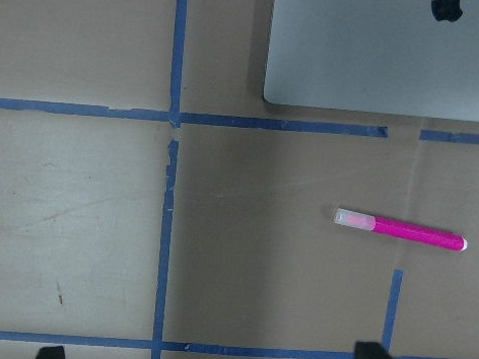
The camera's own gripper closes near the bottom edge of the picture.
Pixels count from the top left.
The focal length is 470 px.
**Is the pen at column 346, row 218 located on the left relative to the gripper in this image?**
Nope

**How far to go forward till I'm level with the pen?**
Around 0.302 meters

